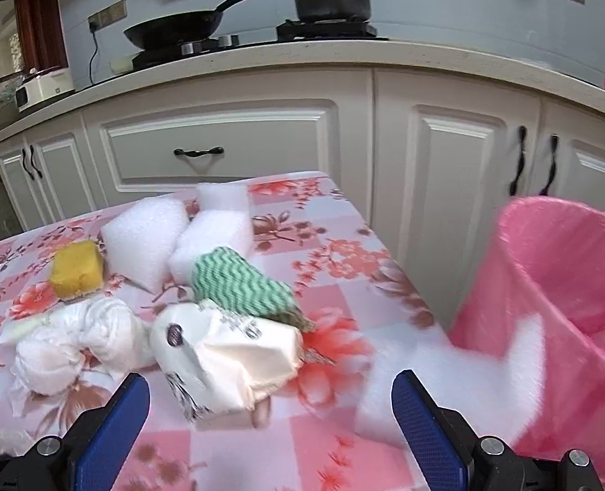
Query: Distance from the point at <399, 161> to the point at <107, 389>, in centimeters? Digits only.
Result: 55.7
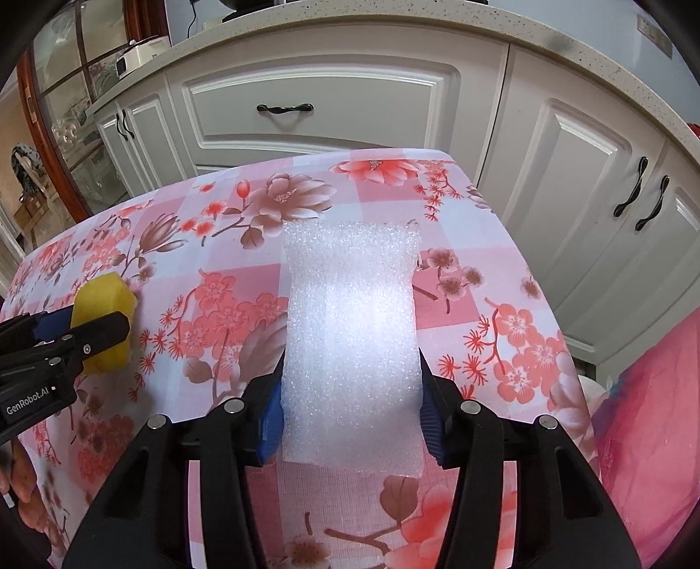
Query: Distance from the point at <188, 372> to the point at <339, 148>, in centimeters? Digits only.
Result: 45.6
